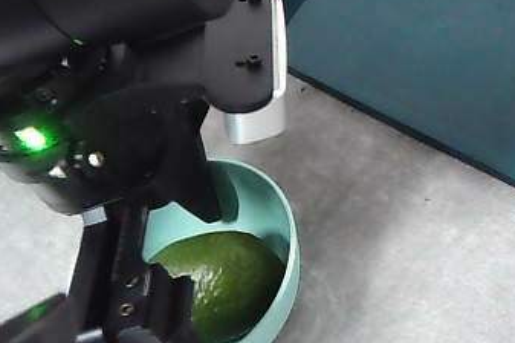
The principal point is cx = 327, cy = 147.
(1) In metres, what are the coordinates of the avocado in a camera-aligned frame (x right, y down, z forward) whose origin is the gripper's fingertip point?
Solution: [-0.049, 0.033, 0.204]
